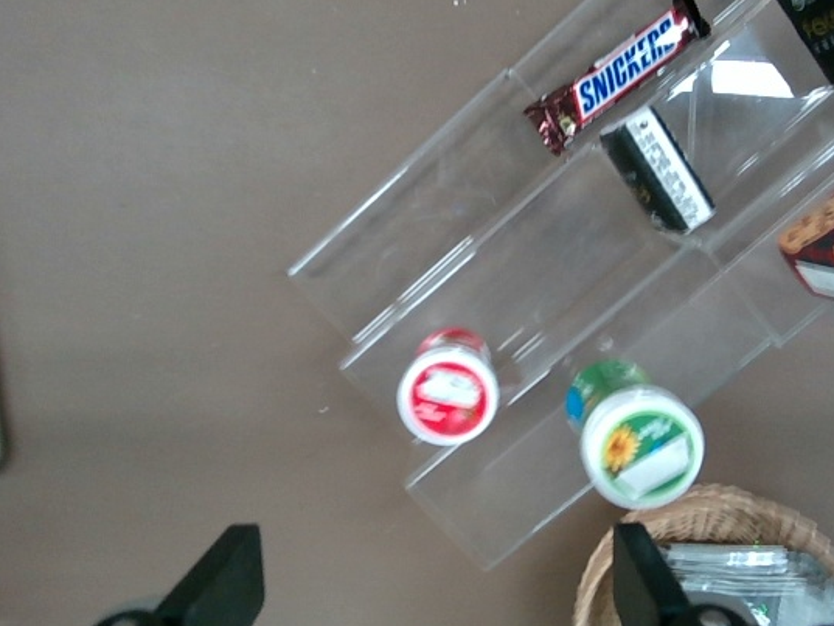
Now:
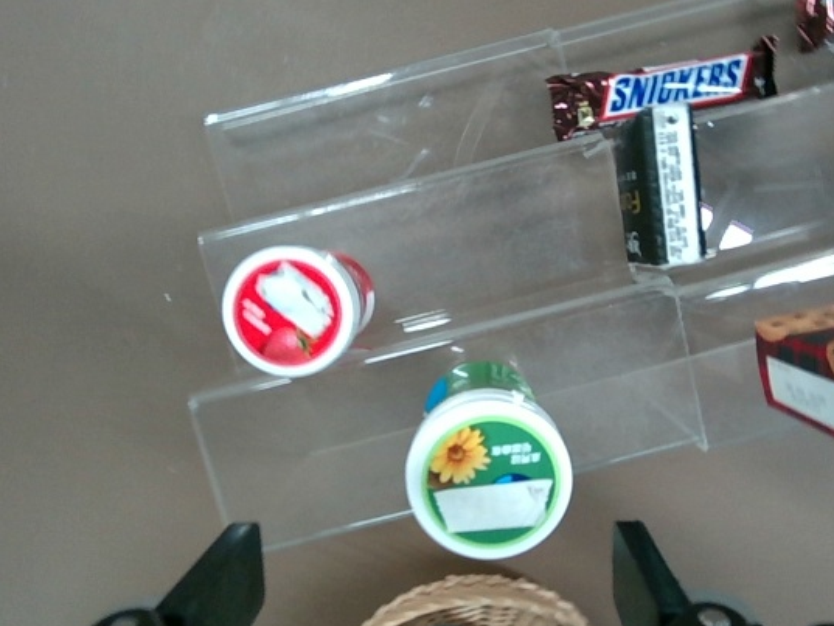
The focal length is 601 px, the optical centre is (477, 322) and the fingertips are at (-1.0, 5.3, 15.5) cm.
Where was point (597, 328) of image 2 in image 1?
[661, 300]
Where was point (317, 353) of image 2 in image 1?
[480, 416]
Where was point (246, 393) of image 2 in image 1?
[441, 461]
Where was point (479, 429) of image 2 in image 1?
[623, 428]
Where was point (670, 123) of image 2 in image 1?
[643, 128]
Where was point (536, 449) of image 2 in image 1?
[664, 422]
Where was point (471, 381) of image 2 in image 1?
[595, 389]
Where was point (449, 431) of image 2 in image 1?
[605, 437]
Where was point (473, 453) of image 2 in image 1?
[627, 444]
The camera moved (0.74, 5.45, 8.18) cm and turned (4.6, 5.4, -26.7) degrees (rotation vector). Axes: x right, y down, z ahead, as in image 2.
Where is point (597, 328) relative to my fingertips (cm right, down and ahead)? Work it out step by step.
Same point in image 1: (661, 300)
Lens distortion: small
Corrected for the turn = (661, 300) rotated by (-4.6, -5.4, 26.7) degrees = (583, 417)
Disparity in y = 417 - 328 = 89 px
Pixels from centre = 417 - 322 = 95 px
Depth = (focal length × move down - pixels from centre × move ahead) / disparity = (601 × 5.45 - 95 × 8.18) / 89 = (3275.45 - 777.1) / 89 = 2498.35 / 89 = 28.1 cm
Right of the camera = (x - centre x) × depth / focal length = (597 - 477) × 28.1 / 601 = 5.6 cm
Down from the camera = (y - centre y) × depth / focal length = (328 - 322) × 28.1 / 601 = 0.3 cm
From the fingertips = (right, down, depth) - fingertips = (5.6, 0.3, 28.1) - (-1.0, 5.3, 15.5) = (6.6, -5.0, 12.6) cm
Would the fingertips close on that exact spot? no
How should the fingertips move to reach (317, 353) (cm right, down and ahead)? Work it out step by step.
Same point in image 1: (480, 416)
Lens distortion: small
Corrected for the turn = (480, 416) rotated by (-4.6, -5.4, 26.7) degrees = (370, 443)
Disparity in y = 443 - 353 = 90 px
Pixels from centre = 443 - 322 = 121 px
Depth = (focal length × move down - pixels from centre × move ahead) / disparity = (601 × 5.45 - 121 × 8.18) / 90 = (3275.45 - 989.78) / 90 = 2285.67 / 90 = 25.4 cm
Right of the camera = (x - centre x) × depth / focal length = (317 - 477) × 25.4 / 601 = -6.8 cm
Down from the camera = (y - centre y) × depth / focal length = (353 - 322) × 25.4 / 601 = 1.3 cm
From the fingertips = (right, down, depth) - fingertips = (-6.8, 1.3, 25.4) - (-1.0, 5.3, 15.5) = (-5.8, -4.0, 9.9) cm
Would the fingertips close on that exact spot? no
